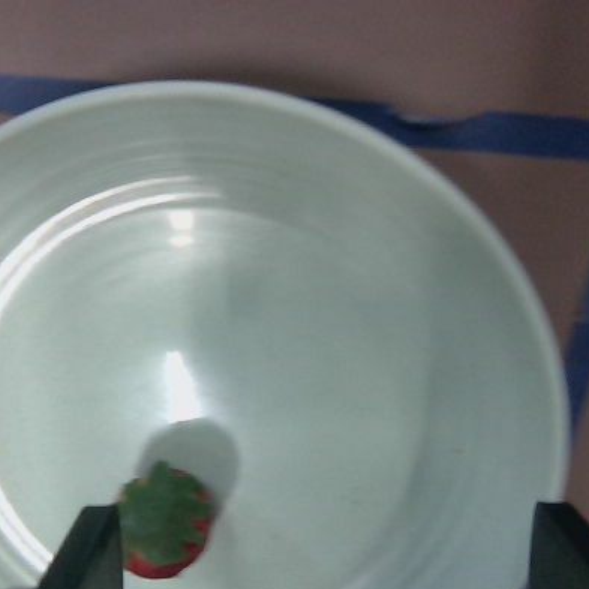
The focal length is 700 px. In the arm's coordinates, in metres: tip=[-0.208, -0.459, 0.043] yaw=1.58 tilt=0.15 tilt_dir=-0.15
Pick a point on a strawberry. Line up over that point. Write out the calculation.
Strawberry: pixel (167, 513)
Going straight down, the gripper lands at: (321, 437)
Gap right in the picture ~ -0.045 m
Gap up in the picture ~ -0.021 m
Picture right, in the arm's axes = (cos(yaw), sin(yaw)) = (cos(1.58), sin(1.58)) = (-0.009, 1.000)
Picture up, in the arm's axes = (-sin(yaw), cos(yaw)) = (-1.000, -0.009)
Move = gap right * picture right + gap up * picture up = -0.045 * (-0.009, 1.000) + (-0.021) * (-1.000, -0.009) = (0.021, -0.045) m
New position = tip + move = (-0.208, -0.459) + (0.021, -0.045) = (-0.187, -0.504) m
Distance to move = sqrt(0.021**2 + (-0.045)**2) = 0.050 m
Lined up to begin with (within 0.02 m)? 0.050 >= 0.02, so no
